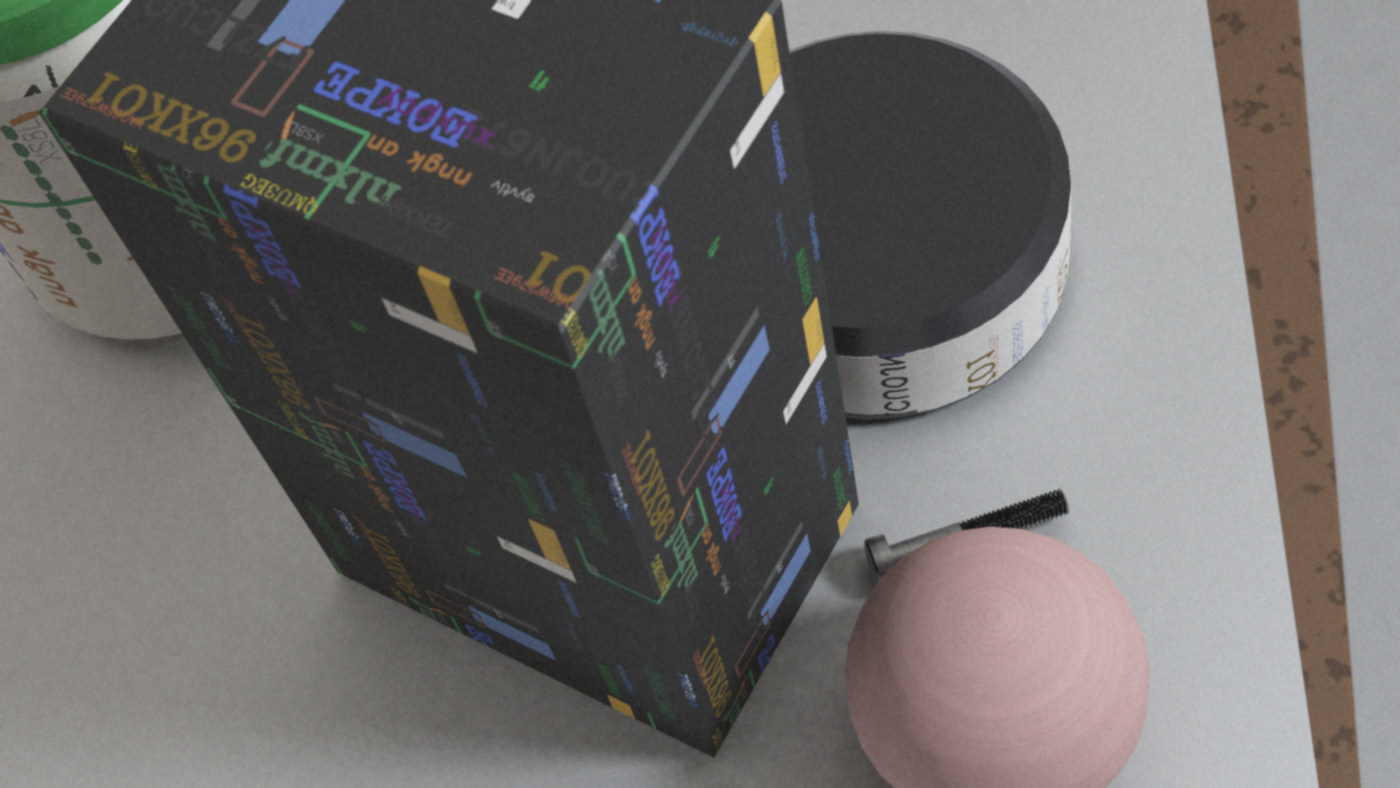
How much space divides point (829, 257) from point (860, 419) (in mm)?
40

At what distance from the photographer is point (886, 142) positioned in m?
0.46

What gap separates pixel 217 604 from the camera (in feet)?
1.53

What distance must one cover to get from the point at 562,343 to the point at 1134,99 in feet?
0.81

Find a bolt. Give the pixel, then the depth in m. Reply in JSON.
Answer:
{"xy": [1000, 518], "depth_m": 0.442}

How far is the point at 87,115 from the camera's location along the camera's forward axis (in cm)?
32.2

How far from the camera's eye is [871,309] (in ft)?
1.44

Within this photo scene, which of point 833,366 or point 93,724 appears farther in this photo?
point 93,724

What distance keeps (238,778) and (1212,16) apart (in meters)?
0.48

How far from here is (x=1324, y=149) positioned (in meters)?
1.66

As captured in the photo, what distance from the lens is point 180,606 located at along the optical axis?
46.6cm

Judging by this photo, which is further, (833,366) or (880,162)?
(880,162)

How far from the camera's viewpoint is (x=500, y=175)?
0.31 m

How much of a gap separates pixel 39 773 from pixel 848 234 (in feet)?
0.67

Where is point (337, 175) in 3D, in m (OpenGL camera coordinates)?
(-0.052, 0.032, -0.310)

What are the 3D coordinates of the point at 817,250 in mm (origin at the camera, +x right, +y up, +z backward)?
(20, 25, -371)

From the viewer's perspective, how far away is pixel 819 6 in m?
0.53

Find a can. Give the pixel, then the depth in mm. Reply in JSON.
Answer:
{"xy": [930, 215], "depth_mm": 449}

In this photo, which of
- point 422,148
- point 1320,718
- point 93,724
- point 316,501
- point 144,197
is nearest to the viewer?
point 422,148
